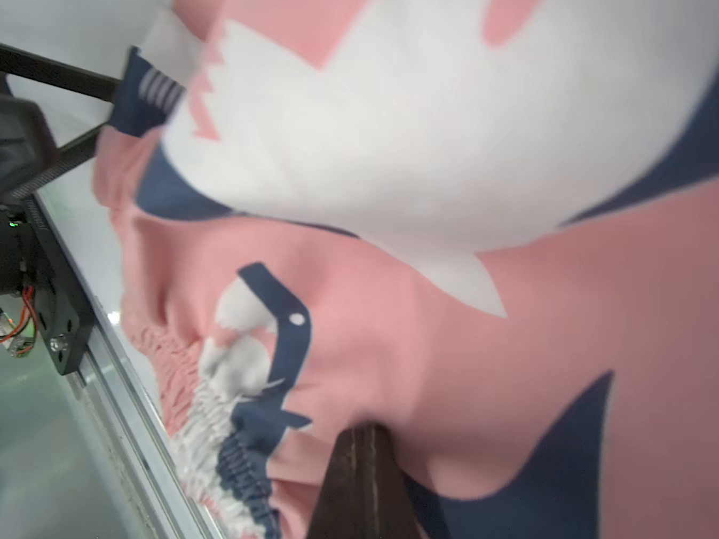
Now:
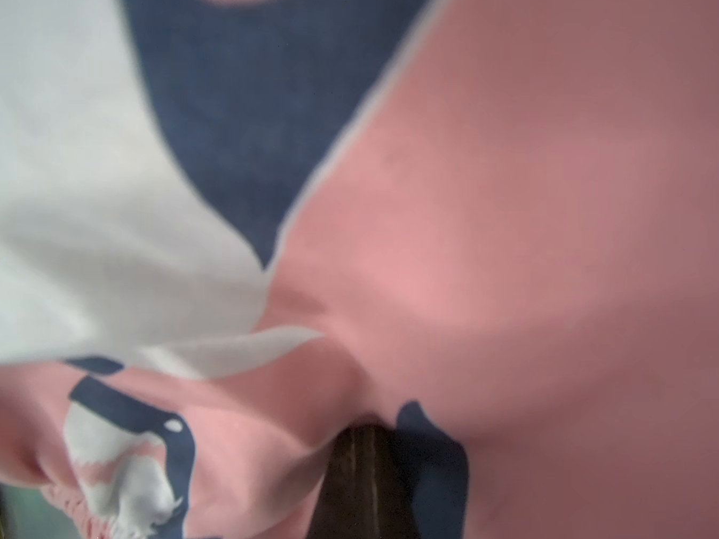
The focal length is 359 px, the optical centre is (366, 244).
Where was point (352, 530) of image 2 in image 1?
on the gripper
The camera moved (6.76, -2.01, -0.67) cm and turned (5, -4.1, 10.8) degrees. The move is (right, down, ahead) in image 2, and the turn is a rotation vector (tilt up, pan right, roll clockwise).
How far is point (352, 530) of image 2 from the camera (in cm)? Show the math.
In image 1: it moves with the camera, so can't triangulate
Estimated depth ≈ 6.3 cm
